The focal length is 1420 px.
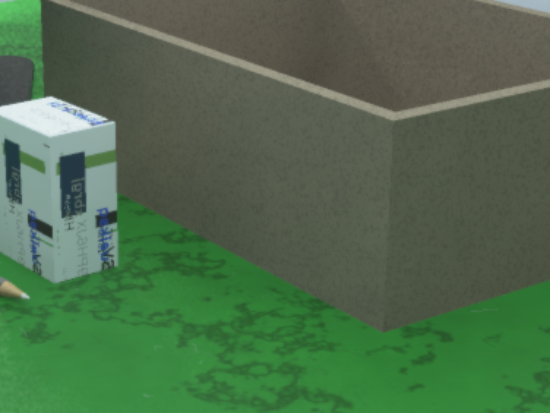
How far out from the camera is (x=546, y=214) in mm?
834

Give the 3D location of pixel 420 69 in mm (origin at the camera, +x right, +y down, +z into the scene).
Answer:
(110, -103, 1082)

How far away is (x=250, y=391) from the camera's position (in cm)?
70.9

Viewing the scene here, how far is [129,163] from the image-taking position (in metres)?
0.96

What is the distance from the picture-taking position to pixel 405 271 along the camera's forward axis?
2.544 feet

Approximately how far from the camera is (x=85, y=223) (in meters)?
0.83

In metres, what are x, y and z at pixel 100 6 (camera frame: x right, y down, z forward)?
(-0.129, -0.148, 1.039)

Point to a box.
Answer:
[54, 188]

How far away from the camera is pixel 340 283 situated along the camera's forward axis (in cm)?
80.0

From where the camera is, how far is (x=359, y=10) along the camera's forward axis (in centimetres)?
112.5

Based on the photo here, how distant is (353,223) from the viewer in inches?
30.72

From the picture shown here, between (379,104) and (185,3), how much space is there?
17.4 cm

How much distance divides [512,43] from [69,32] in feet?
1.02
